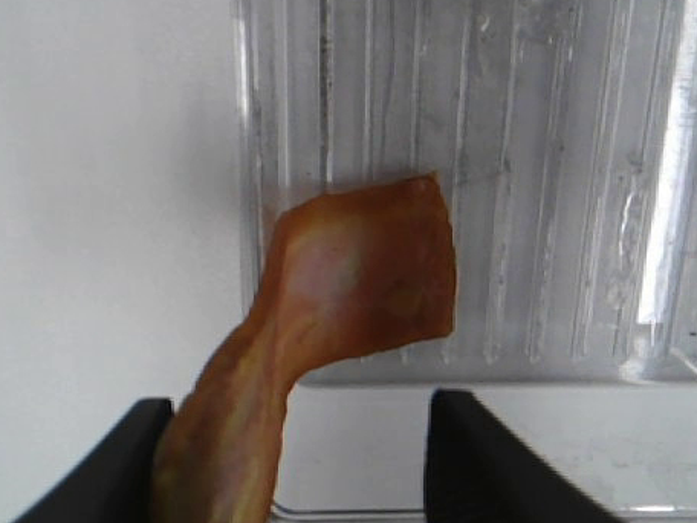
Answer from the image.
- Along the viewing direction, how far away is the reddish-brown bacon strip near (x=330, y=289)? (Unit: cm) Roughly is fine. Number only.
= 19
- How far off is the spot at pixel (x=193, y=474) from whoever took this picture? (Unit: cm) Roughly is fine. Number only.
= 10
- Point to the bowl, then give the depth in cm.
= Not in the image
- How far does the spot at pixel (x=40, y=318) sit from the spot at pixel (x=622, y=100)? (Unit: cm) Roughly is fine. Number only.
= 15
